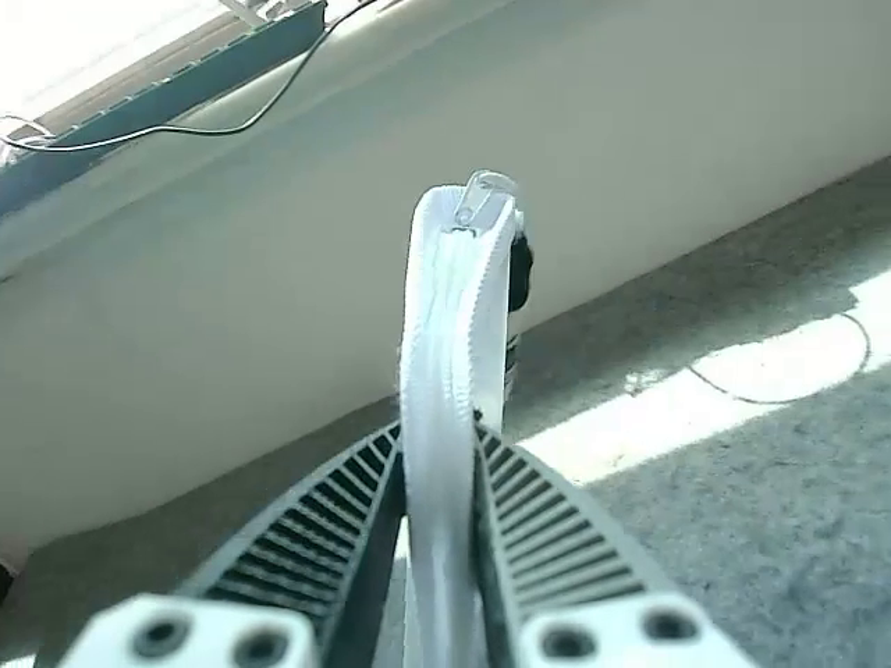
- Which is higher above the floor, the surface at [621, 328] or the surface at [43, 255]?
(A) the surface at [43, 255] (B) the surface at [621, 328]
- A
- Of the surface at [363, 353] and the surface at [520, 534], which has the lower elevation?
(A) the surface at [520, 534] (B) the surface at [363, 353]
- B
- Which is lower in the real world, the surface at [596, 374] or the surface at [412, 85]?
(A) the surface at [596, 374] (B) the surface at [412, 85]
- A
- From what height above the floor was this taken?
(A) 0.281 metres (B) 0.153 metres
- A
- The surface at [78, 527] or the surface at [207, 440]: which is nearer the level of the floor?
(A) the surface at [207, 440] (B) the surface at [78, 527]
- B
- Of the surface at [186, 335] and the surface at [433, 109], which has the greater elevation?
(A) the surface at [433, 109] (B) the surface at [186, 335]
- A
